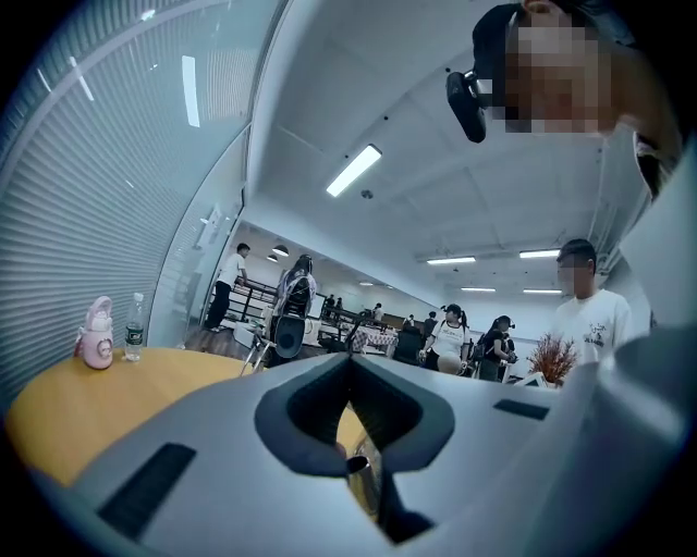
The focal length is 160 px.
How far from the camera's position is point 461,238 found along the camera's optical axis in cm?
389.2

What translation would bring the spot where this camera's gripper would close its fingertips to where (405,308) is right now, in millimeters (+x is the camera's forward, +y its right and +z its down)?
(4962, 1827, 1020)

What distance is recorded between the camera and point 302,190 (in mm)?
3487

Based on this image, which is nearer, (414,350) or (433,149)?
(433,149)

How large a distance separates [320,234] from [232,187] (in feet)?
7.648

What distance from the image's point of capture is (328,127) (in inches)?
83.15

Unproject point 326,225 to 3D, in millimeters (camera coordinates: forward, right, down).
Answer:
(3866, -543, -1202)

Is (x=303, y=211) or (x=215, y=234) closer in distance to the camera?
(x=215, y=234)

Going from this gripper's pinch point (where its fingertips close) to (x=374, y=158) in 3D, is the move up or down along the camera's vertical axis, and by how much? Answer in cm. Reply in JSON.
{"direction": "up", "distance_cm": 142.3}

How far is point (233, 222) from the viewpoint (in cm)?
250.2

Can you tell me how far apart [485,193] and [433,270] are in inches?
140.25

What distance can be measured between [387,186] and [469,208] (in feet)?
6.008

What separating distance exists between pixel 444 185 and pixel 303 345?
437.5 cm

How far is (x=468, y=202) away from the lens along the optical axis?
274.8 centimetres

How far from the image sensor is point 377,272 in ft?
15.528

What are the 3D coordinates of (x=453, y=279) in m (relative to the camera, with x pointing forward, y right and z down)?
(5.495, 3.889, 0.144)

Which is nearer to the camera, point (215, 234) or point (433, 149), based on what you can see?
point (215, 234)

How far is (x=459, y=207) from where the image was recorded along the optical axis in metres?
2.978

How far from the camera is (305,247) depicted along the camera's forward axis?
359.3 centimetres

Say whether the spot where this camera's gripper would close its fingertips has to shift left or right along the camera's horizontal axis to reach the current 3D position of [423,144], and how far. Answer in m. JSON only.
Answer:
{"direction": "right", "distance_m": 1.150}

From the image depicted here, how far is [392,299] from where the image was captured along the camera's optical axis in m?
5.235

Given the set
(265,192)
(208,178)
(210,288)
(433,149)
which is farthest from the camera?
(265,192)

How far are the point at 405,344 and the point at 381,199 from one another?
3.316m

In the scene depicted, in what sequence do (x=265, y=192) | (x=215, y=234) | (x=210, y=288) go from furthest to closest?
(x=265, y=192), (x=210, y=288), (x=215, y=234)

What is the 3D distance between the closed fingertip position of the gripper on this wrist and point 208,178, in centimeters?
158.7

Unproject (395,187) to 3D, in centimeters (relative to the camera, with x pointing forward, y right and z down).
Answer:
(314.0, 99.0, -184.1)

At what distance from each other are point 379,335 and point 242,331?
8.499 feet
